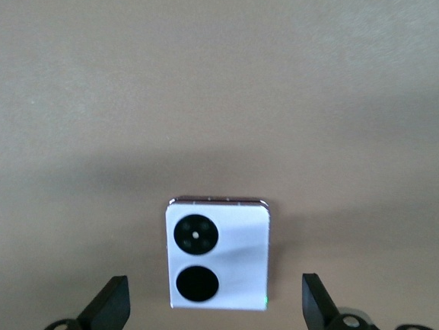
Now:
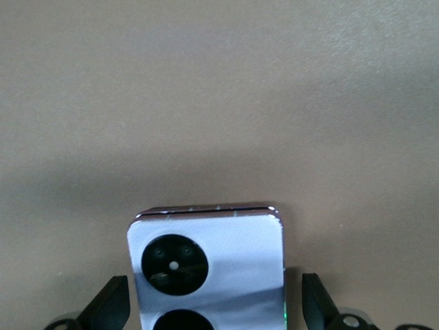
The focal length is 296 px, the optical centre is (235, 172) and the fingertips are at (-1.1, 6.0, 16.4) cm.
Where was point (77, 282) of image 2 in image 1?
[112, 244]
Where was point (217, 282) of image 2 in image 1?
[223, 248]
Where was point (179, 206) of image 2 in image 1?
[201, 195]
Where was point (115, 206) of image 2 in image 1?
[145, 189]
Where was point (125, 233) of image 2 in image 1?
[161, 210]
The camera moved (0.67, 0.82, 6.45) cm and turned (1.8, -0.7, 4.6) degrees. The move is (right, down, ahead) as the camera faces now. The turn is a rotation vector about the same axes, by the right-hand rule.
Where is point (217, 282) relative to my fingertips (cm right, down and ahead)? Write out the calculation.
Same point in image 1: (223, 248)
Lens distortion: small
With the camera's turn undone = (223, 248) rotated by (-1.8, 0.7, -4.6) degrees = (233, 259)
Parallax in y = 259 - 282 = -23 px
Pixels from centre = 259 - 172 = 87 px
Depth = (focal length * move down - pixels from centre * move ahead) / parallax = (296 * 0.82 - 87 * 6.45) / (-23) = (242.72 - 561.15) / (-23) = -318.43 / (-23) = 13.8 cm
Right of the camera = (x - centre x) * depth / focal length = (217 - 235) * 13.8 / 296 = -0.8 cm
Down from the camera = (y - centre y) * depth / focal length = (282 - 172) * 13.8 / 296 = 5.1 cm
Offset = (right, down, depth) - fingertips = (-0.8, 5.1, 13.8) - (-1.1, 6.0, 16.4) = (0.3, -0.9, -2.6) cm
Between the fingers? maybe
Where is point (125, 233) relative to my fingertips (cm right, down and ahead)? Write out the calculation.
Same point in image 1: (161, 210)
Lens distortion: small
With the camera's turn undone = (161, 210) rotated by (-1.8, 0.7, -4.6) degrees = (168, 225)
Parallax in x = 168 - 125 = 43 px
Pixels from centre = 168 - 235 = -67 px
Depth = (focal length * move right - pixels from centre * move ahead) / parallax = (296 * 0.67 - (-67) * 6.45) / 43 = (198.32 - (-432.15)) / 43 = 630.47 / 43 = 14.7 cm
Right of the camera = (x - centre x) * depth / focal length = (125 - 235) * 14.7 / 296 = -5.5 cm
Down from the camera = (y - centre y) * depth / focal length = (233 - 172) * 14.7 / 296 = 3.0 cm
Offset = (right, down, depth) - fingertips = (-5.5, 3.0, 14.7) - (-1.1, 6.0, 16.4) = (-4.4, -3.0, -1.7) cm
Between the fingers? no
